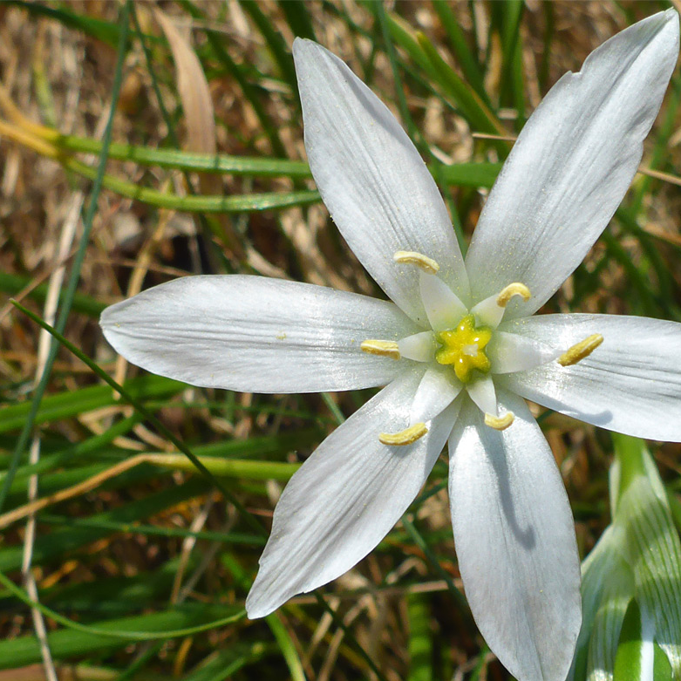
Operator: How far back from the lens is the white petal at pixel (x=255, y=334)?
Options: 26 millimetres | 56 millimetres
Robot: 56 millimetres
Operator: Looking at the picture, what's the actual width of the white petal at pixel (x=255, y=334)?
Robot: 6 millimetres
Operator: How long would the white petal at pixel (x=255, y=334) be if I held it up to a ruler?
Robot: 17 millimetres
